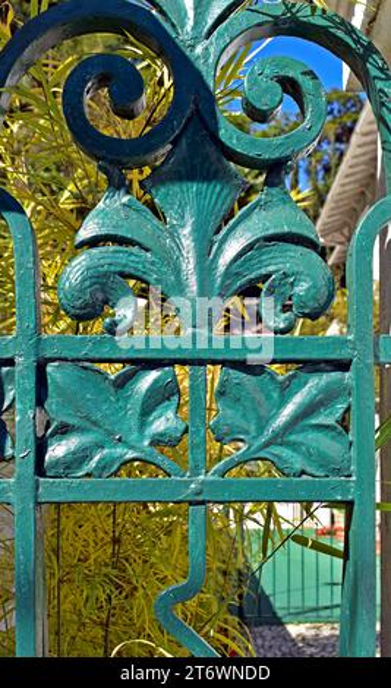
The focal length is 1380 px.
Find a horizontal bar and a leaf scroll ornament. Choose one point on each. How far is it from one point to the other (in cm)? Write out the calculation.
Horizontal bar: at (194, 489), depth ≈ 115.1 cm
Leaf scroll ornament: at (284, 419), depth ≈ 116.2 cm
Offset in the image plane ≈ 9.6 cm
Depth offset = 116.2 - 115.1 = 1.1 cm
Distance = √(offset in the image plane² + depth offset²) = √(9.6² + 1.1²) = 9.7 cm
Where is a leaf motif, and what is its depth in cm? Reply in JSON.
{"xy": [110, 419], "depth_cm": 116.0}
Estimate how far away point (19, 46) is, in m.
1.17
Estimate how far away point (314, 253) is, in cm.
116.9
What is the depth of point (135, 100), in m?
1.15
